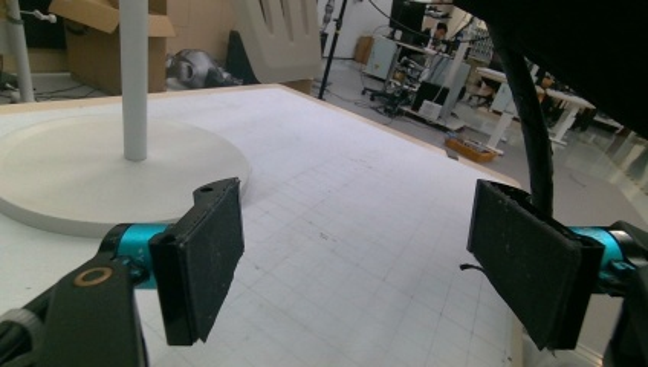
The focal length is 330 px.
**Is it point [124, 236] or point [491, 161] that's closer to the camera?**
Point [124, 236]

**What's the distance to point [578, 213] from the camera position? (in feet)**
8.3 feet

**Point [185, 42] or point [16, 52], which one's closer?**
Point [16, 52]

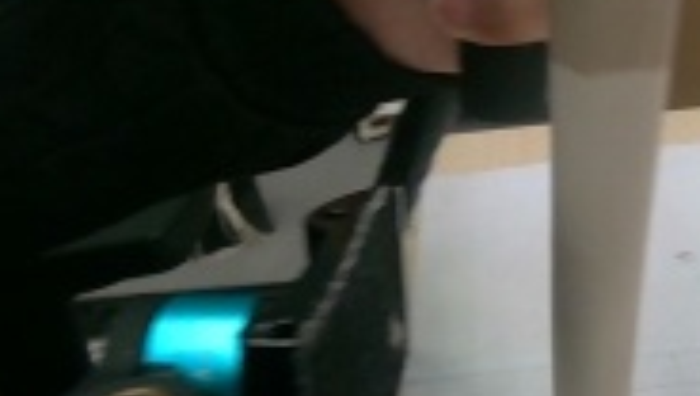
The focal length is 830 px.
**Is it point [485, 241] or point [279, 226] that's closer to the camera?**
Point [485, 241]

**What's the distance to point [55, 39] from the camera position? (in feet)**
1.0 feet

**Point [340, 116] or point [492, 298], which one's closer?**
Point [340, 116]

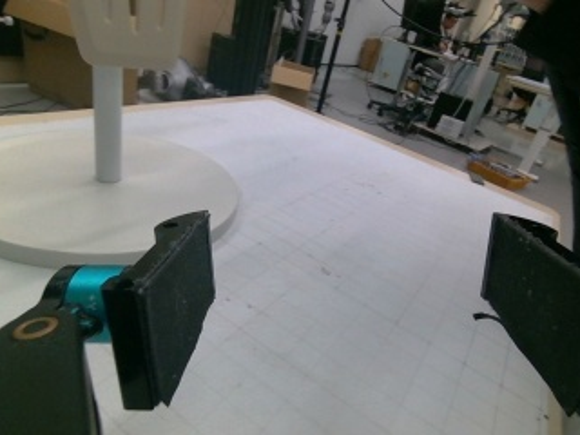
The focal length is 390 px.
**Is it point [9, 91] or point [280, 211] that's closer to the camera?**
Point [280, 211]

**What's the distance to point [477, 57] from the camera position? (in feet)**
11.4 feet

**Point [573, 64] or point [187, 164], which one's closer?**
Point [573, 64]

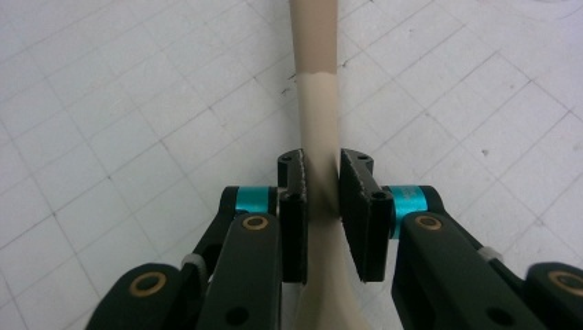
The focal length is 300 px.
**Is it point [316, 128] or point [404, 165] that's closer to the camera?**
Point [316, 128]

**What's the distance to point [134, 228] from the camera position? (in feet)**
0.4 feet

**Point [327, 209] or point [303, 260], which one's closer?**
Point [303, 260]

